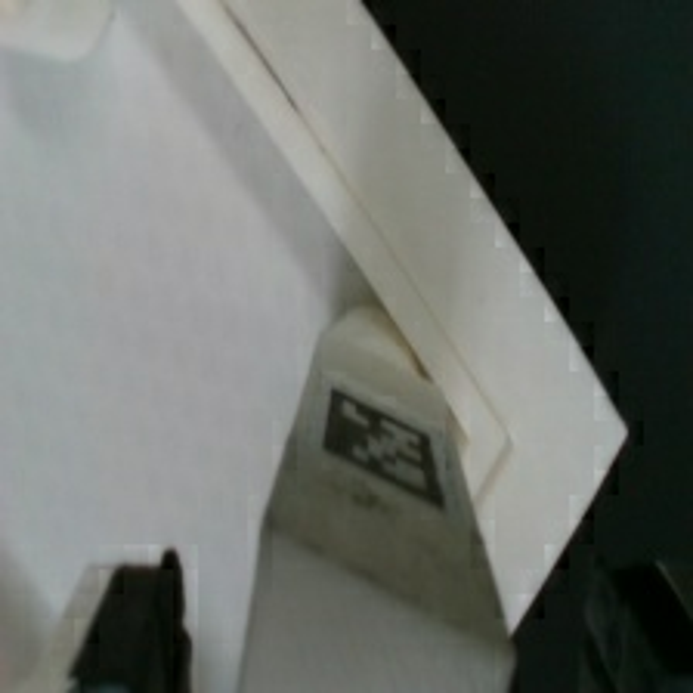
Q1. In this picture, how far from the camera is the panel at pixel 156,310? A rough figure will do. Reply in plain English.
A1. I'd say 155 mm.

Q2. In this picture, how far from the camera is point 97,323? A rough figure will do. Reply in plain English.
A2. I'd say 156 mm.

Q3. In this picture, how far from the camera is point 94,481? A rough figure will do. Reply in plain English.
A3. I'd say 162 mm.

Q4. In this picture, how far from the camera is point 648,382? A rough figure will do. Reply in plain English.
A4. I'd say 150 mm.

Q5. In this picture, how far from the camera is point 255,666? A rough figure will do. Reply in plain English.
A5. I'd say 61 mm.

Q6. In this picture, how far from the camera is point 564,233? A rough figure will do. Reply in plain English.
A6. I'd say 146 mm.

Q7. Estimate the distance between the camera and point 477,211. A rough figure will do. Reply in plain English.
A7. Approximately 119 mm.

